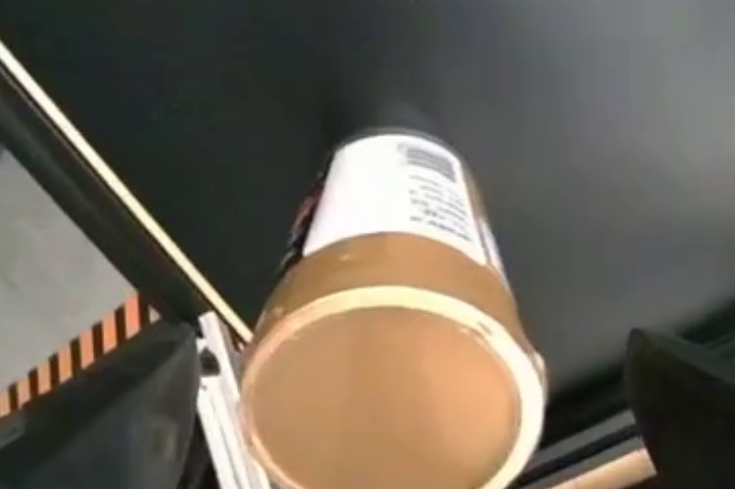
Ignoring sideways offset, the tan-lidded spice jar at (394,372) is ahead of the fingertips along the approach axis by 1.0 centimetres.
